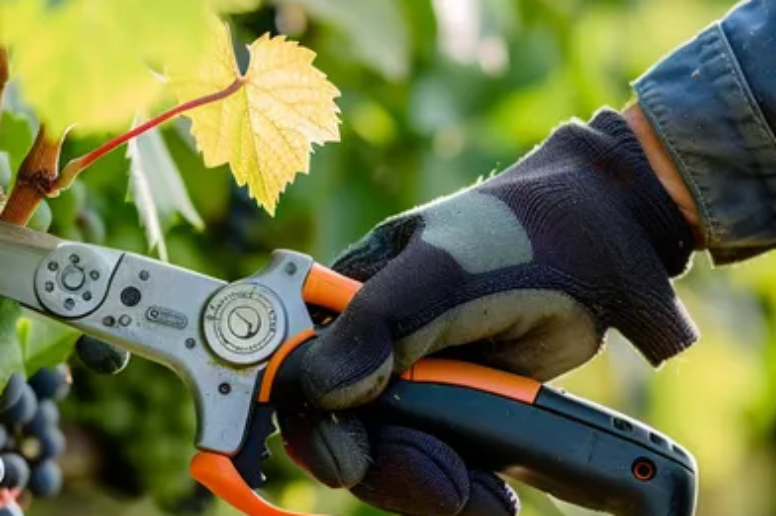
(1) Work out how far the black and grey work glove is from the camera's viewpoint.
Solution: The black and grey work glove sits about 95.1 cm away.
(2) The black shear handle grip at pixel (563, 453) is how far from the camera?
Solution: Estimated at 92.4 cm.
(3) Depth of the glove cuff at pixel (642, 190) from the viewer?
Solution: Roughly 101.7 cm.
